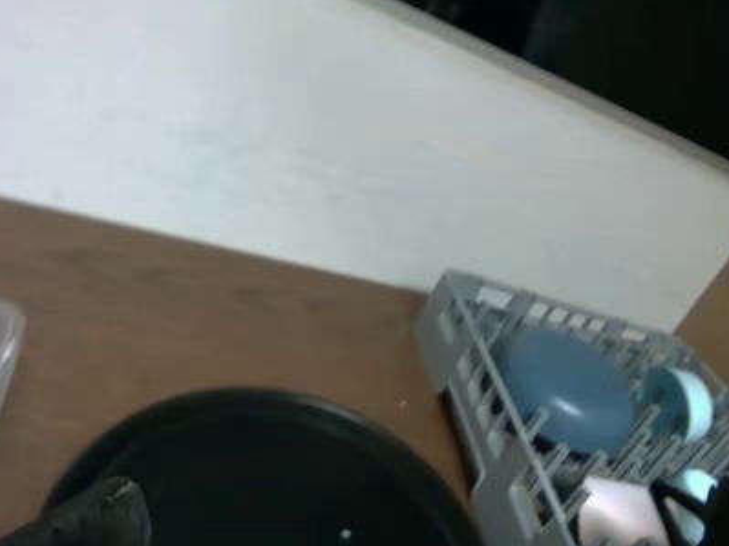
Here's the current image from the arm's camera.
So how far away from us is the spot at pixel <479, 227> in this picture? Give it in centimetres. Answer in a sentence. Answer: The spot at pixel <479, 227> has a depth from the camera of 91.5 centimetres.
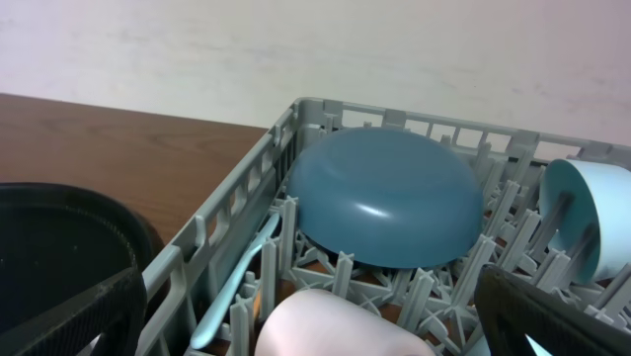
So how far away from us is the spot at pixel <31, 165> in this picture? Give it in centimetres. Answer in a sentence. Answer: The spot at pixel <31, 165> has a depth from the camera of 43.9 centimetres.
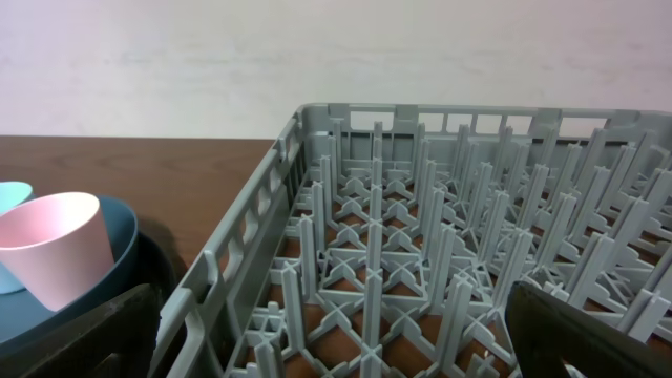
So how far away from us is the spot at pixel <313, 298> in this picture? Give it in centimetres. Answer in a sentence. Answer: The spot at pixel <313, 298> has a depth from the camera of 29.9 centimetres.
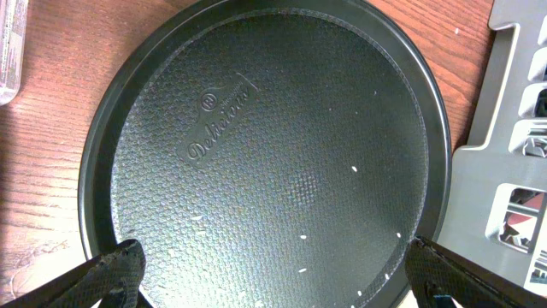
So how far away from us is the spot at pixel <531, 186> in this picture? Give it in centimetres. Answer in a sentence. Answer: The spot at pixel <531, 186> has a depth from the camera of 27.2 centimetres.
